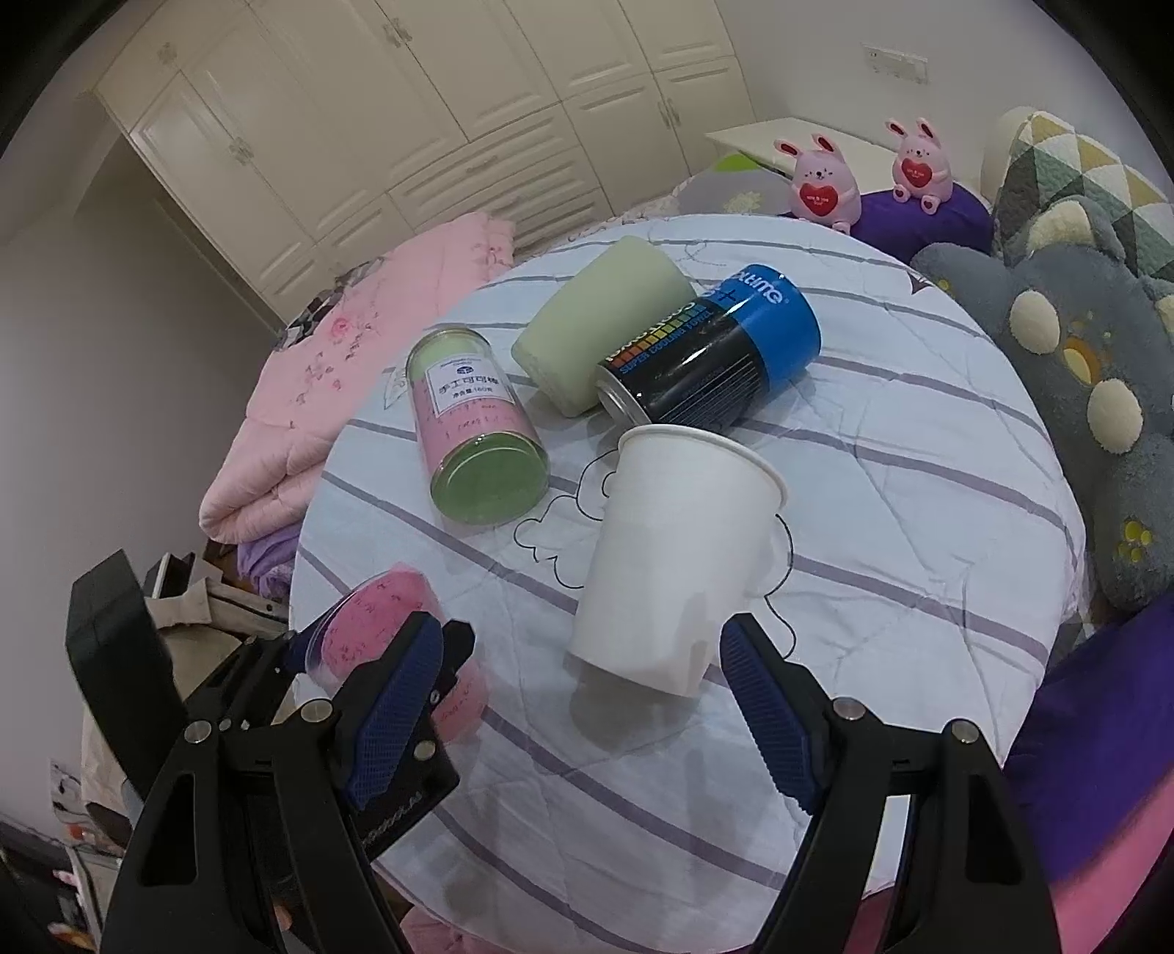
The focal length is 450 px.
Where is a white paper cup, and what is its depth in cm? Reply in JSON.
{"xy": [695, 501], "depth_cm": 14.7}
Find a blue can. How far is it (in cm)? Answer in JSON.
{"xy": [719, 356], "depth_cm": 19.1}
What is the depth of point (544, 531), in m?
0.243
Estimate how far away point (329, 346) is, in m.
1.014
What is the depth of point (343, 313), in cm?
107.8
